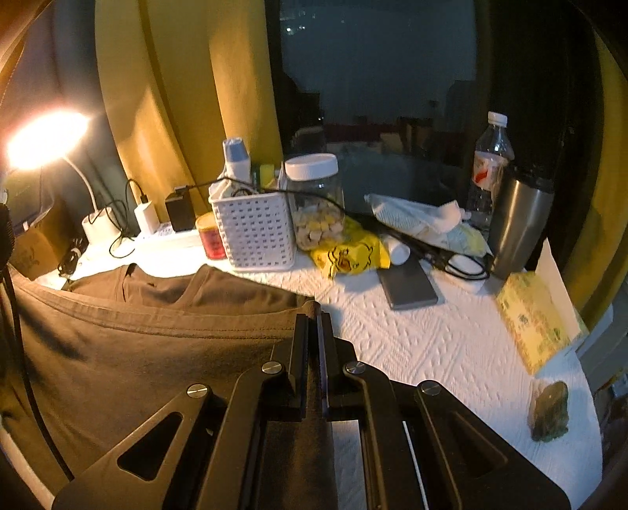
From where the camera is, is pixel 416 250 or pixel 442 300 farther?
pixel 416 250

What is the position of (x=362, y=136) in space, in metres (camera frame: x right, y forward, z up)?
(0.099, 0.412, 0.226)

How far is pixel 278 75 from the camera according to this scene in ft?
1.114

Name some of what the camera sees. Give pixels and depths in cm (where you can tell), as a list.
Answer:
- white basket (257, 232): 29.6 cm
- tabletop (424, 334): 22.8 cm
- clear jar (316, 204)
- steel tumbler (520, 224)
- water bottle (489, 173)

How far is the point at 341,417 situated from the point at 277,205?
24.5 cm

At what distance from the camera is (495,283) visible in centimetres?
26.7

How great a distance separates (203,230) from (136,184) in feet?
0.645

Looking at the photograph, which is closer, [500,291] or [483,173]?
[500,291]

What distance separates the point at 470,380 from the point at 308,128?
1.497ft

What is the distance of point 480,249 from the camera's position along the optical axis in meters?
0.270

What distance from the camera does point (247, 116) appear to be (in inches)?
10.64

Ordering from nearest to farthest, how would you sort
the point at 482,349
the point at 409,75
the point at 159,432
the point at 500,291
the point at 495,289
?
the point at 159,432 → the point at 482,349 → the point at 500,291 → the point at 495,289 → the point at 409,75

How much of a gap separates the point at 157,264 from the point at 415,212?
1.336ft

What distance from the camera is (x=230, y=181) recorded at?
0.302 m

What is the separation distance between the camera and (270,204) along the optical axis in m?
0.274

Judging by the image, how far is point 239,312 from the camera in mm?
261

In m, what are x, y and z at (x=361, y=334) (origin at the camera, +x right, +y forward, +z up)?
(0.053, 0.239, -0.082)

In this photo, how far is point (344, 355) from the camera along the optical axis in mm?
91
